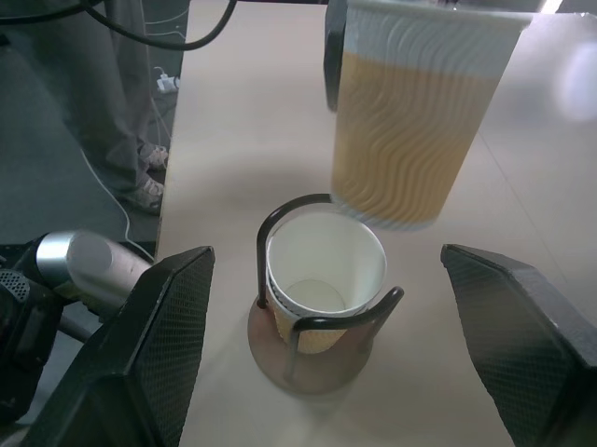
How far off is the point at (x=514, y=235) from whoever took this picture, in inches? 15.0 inches.
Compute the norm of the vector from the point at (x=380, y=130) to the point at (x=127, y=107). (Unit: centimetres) 100.4 centimetres.
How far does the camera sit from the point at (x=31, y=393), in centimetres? 39.4 centimetres.
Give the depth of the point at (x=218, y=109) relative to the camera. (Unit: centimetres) 46.9 centimetres.
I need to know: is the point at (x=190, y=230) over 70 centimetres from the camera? No.
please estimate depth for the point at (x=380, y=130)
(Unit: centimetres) 14.4 centimetres.
